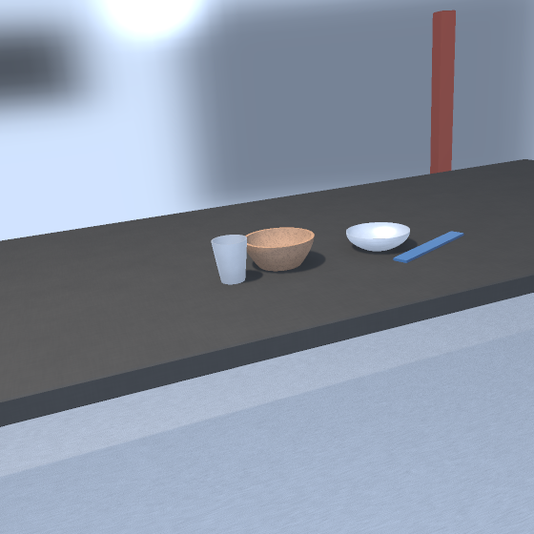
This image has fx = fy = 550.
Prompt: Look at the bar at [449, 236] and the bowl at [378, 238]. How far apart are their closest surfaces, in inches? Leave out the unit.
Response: 0.7

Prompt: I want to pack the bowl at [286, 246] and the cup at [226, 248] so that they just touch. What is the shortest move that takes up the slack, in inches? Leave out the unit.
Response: 0.5

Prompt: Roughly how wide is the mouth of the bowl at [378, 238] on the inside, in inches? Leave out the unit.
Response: 4.0

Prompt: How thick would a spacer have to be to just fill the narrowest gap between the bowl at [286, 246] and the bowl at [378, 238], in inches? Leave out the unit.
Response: 2.6

